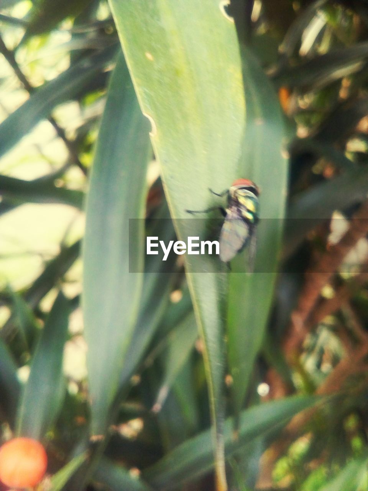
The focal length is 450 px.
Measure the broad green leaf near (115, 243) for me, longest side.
approx. 5 cm
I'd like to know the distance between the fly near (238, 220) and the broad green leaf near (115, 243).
approx. 2 cm
